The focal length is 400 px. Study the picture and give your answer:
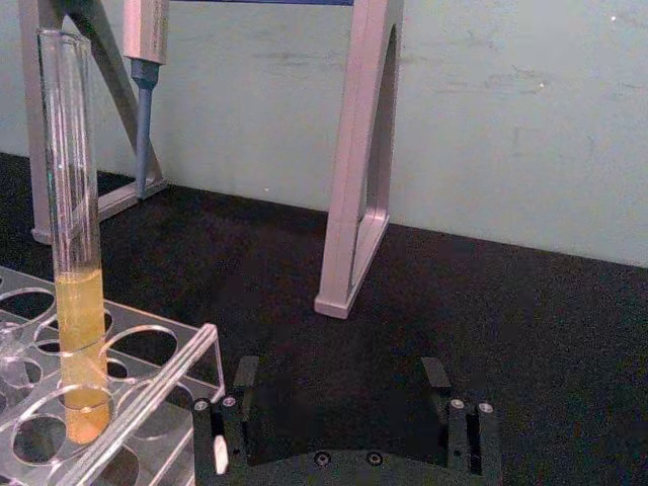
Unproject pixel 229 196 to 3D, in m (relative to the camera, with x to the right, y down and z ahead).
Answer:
(-0.111, -0.056, 0.480)

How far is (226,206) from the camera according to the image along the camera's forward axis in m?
0.457

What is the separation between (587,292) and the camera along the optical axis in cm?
34.0

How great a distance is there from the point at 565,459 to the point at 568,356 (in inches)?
3.32

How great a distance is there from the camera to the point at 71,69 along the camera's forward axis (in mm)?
151

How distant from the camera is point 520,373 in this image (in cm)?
25.7

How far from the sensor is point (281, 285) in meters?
0.329

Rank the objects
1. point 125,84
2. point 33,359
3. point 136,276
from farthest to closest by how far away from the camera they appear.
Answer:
point 125,84 → point 136,276 → point 33,359

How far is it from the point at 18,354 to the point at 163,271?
7.01 inches

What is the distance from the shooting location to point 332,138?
0.424 m

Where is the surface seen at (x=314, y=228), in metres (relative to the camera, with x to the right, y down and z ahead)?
(-0.007, -0.016, 0.418)

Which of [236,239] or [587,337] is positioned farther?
[236,239]

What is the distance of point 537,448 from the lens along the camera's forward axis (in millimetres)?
212

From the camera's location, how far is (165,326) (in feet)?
0.566

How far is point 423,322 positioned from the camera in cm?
29.7

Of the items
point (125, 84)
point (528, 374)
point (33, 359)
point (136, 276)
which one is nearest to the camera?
point (33, 359)

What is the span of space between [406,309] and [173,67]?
363 mm

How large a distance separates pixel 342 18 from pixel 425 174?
0.553 feet

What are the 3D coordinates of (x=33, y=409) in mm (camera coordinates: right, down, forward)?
(-101, 58, 138)

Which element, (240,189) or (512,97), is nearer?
(512,97)

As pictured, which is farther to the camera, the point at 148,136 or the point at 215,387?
the point at 148,136

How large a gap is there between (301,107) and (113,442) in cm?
36.2

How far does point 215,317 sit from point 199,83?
281 millimetres
